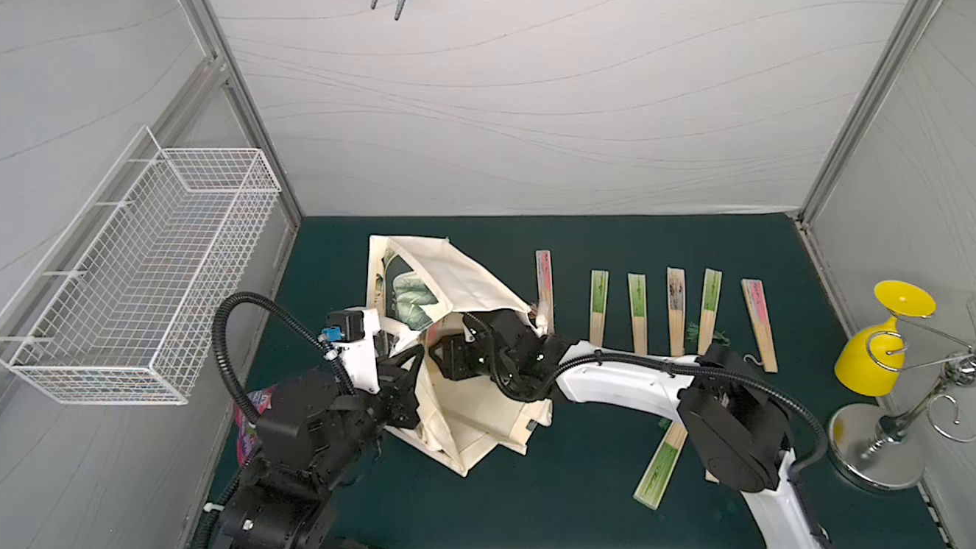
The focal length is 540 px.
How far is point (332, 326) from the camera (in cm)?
56.1
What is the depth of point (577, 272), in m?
1.129
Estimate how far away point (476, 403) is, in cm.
83.5
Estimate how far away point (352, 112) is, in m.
1.046
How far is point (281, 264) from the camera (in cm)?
119.1
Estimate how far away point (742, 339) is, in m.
1.033
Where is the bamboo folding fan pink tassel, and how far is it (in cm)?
(674, 278), 112.4 cm
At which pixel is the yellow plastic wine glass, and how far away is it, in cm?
(870, 358), 68.7 cm
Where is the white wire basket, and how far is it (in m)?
(198, 219), 0.793 m
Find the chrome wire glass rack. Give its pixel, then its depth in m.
(892, 456), 0.880 m
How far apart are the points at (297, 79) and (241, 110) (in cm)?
12.7
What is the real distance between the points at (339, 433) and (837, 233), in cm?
109.7
